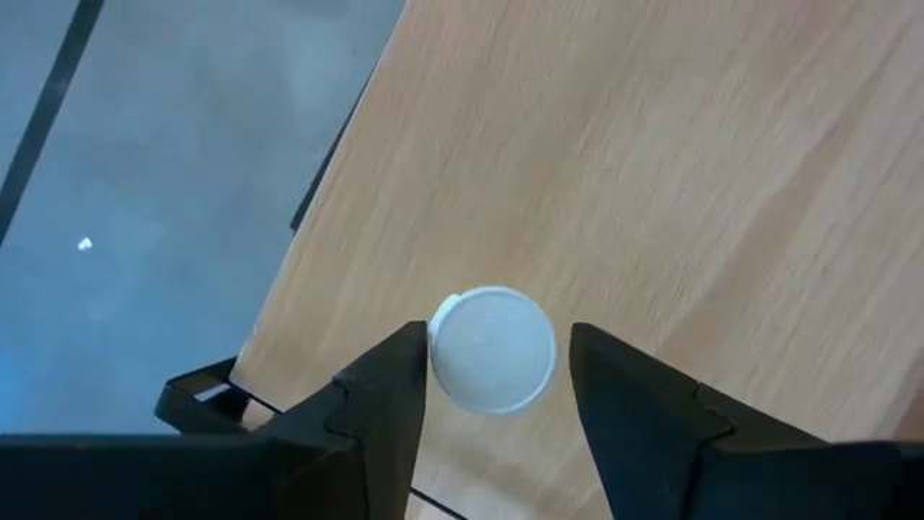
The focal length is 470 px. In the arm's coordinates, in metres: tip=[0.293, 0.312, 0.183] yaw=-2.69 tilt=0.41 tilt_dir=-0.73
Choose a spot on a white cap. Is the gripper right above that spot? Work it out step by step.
White cap: pixel (493, 332)
Going straight down, the gripper lands at: (508, 345)
Offset right in the picture ≈ -0.002 m
Offset up in the picture ≈ 0.004 m
Picture right, in the arm's axes = (cos(yaw), sin(yaw)) = (cos(-2.69), sin(-2.69)) = (-0.900, -0.436)
Picture up, in the arm's axes = (-sin(yaw), cos(yaw)) = (0.436, -0.900)
Move = offset right × picture right + offset up × picture up = -0.002 × (-0.900, -0.436) + 0.004 × (0.436, -0.900) = (0.004, -0.003) m
Target = tip + move = (0.293, 0.312) + (0.004, -0.003) = (0.297, 0.309) m
Length of the move = √(0.004² + (-0.003)²) = 0.005 m
Lined up (within 0.02 m)? 0.005 < 0.02, so yes
